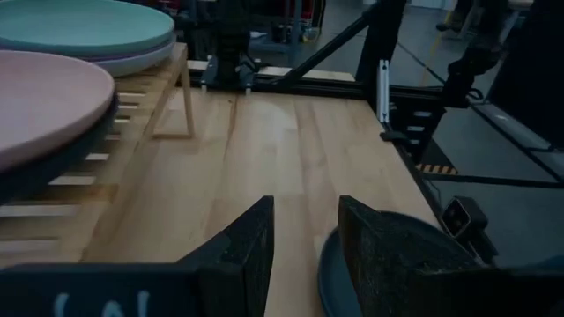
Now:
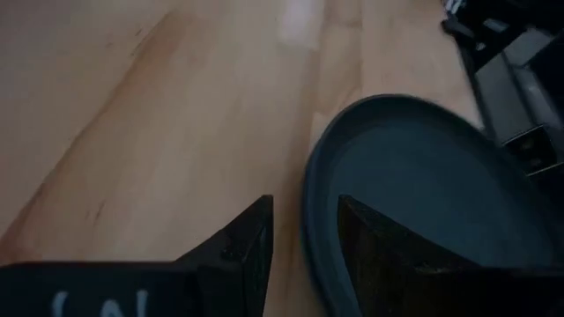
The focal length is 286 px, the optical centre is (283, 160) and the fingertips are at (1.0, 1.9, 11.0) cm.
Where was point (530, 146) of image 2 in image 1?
[453, 213]
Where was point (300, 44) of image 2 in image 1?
[292, 193]
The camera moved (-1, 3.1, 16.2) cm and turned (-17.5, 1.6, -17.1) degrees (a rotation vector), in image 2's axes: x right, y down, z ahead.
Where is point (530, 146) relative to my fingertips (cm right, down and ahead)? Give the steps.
Same point in image 1: (453, 213)
Lens distortion: small
With the camera's turn undone = (453, 213) rotated by (17.5, -1.6, 17.1) degrees = (428, 170)
Disparity in x = 428 − 530 = -102 px
Pixels from centre = 428 − 283 = 145 px
Depth = (focal length × move right − pixels from centre × move ahead) ÷ disparity = (286 × (-1) − 145 × 16.2) ÷ (-102) = (-286 − 2349) ÷ (-102) = -2635 ÷ (-102) = 25.8 cm
Right of the camera ≈ 22.6 cm
Down from the camera ≈ -1.3 cm
From the fingertips = (right, down, depth) − fingertips = (22.6, -1.3, 25.8) − (1.0, 1.9, 11.0) = (21.6, -3.2, 14.8) cm
Between the fingers? no
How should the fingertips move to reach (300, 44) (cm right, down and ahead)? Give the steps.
Same point in image 1: (292, 193)
Lens distortion: small
With the camera's turn undone = (292, 193) rotated by (17.5, -1.6, 17.1) degrees = (287, 106)
Disparity in y = 106 − 44 = 62 px
Pixels from centre = 106 − 160 = -54 px
Depth = (focal length × move down − pixels from centre × move ahead) ÷ disparity = (286 × 3.1 − (-54) × 16.2) ÷ 62 = (886.6 − (-874.8)) ÷ 62 = 1761.4 ÷ 62 = 28.4 cm
Right of the camera = (x − centre x) × depth ÷ focal length = (300 − 283) × 28.4 ÷ 286 = 1.7 cm
Down from the camera = (y − centre y) × depth ÷ focal length = (44 − 160) × 28.4 ÷ 286 = -11.5 cm
From the fingertips = (right, down, depth) − fingertips = (1.7, -11.5, 28.4) − (1.0, 1.9, 11.0) = (0.7, -13.4, 17.4) cm
Between the fingers? no
